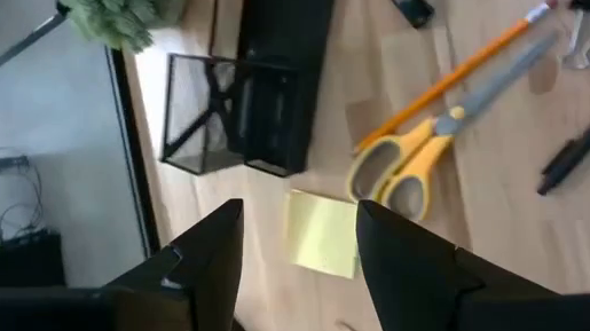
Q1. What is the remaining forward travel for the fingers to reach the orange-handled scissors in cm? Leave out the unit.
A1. 20.5

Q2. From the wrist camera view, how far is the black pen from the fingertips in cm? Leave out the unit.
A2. 24.0

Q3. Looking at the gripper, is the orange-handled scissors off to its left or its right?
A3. right

